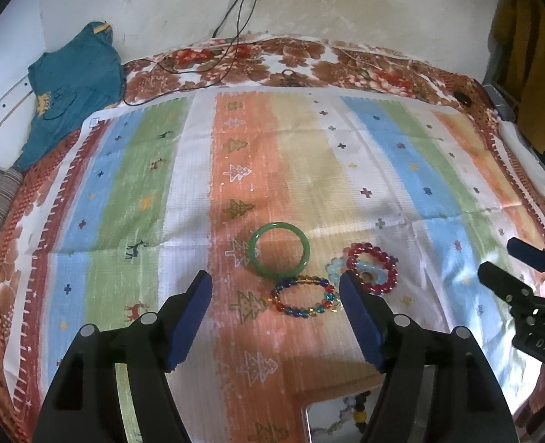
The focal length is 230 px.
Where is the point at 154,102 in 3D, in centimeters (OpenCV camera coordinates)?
(-30.7, -30.8, 47.8)

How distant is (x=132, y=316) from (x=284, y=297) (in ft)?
0.602

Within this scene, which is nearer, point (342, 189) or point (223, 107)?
point (342, 189)

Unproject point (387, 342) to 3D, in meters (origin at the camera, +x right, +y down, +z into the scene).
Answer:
(0.042, 0.045, 0.068)

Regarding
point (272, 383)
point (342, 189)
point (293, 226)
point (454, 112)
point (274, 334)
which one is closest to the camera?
point (272, 383)

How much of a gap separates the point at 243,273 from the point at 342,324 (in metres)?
0.129

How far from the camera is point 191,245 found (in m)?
0.274

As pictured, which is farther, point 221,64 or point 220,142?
point 221,64

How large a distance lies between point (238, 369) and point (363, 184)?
0.311m

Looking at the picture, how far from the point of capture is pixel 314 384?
19.4 cm

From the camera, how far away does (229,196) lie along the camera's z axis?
1.049ft

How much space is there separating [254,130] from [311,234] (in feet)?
0.770

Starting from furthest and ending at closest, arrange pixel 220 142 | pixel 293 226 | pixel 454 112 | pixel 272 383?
pixel 454 112 > pixel 220 142 > pixel 293 226 > pixel 272 383

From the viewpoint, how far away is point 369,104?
0.512 m

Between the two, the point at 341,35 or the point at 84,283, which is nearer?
the point at 84,283

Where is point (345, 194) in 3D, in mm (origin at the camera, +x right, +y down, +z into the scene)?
(109, -41, 328)

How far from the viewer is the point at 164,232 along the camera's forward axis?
280mm

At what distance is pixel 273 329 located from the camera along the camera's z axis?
0.226m

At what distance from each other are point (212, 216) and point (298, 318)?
17.0 centimetres

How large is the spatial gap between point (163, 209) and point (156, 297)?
0.127 metres

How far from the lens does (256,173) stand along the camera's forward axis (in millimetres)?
347

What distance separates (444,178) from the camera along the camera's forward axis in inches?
14.55

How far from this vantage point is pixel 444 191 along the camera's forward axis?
348 mm
